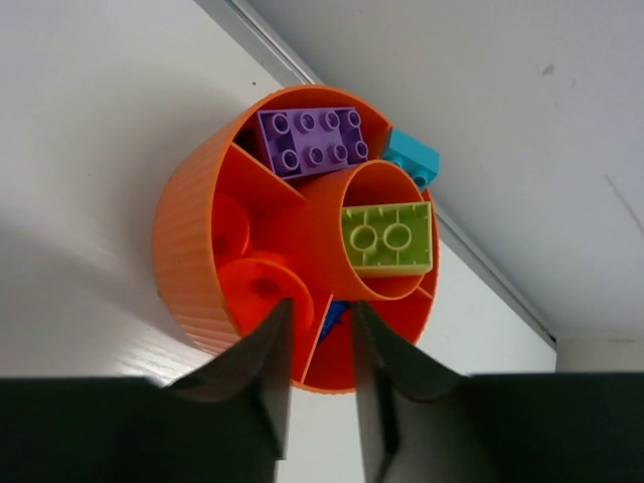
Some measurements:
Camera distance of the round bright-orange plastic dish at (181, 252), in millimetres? 164 millimetres
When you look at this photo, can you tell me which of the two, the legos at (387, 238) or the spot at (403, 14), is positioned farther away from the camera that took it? The spot at (403, 14)
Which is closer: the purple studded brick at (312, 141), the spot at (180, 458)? The spot at (180, 458)
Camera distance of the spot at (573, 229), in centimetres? 42.7 centimetres
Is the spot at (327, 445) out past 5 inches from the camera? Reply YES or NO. YES
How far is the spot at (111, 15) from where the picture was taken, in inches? 8.6 inches
